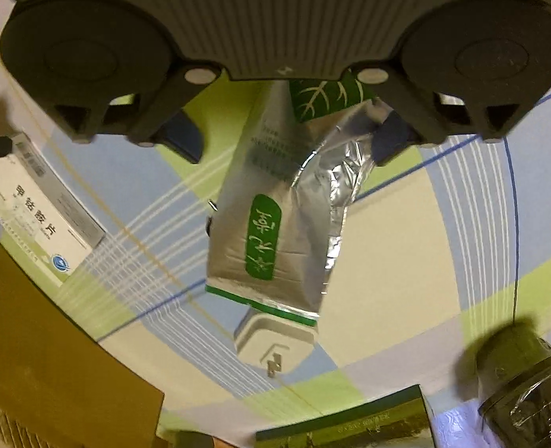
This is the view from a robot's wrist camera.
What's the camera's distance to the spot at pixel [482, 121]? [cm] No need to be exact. 7
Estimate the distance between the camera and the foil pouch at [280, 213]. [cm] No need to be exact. 14
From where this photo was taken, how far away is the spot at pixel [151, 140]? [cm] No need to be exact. 10
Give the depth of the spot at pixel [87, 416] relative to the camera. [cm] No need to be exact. 22
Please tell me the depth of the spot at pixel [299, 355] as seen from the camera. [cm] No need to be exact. 23
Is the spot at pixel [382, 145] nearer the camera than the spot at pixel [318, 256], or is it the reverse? spot at pixel [382, 145]
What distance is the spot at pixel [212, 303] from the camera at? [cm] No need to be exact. 25
